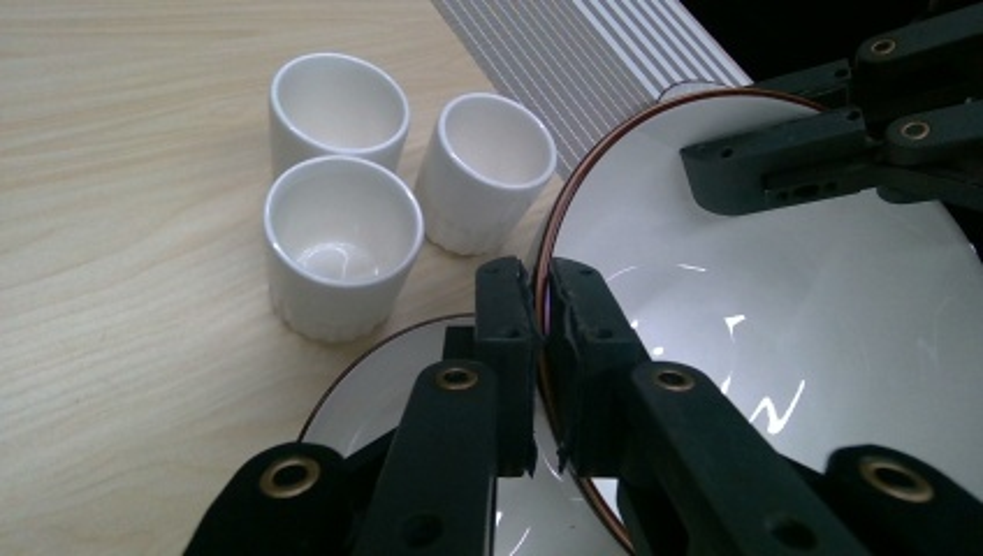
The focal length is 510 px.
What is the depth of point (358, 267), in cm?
25.8
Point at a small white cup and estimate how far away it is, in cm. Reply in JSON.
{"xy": [341, 218], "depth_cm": 24.0}
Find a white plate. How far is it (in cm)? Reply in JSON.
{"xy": [814, 300], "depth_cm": 16.5}
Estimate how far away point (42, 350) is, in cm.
20.3
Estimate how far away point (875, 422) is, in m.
0.158
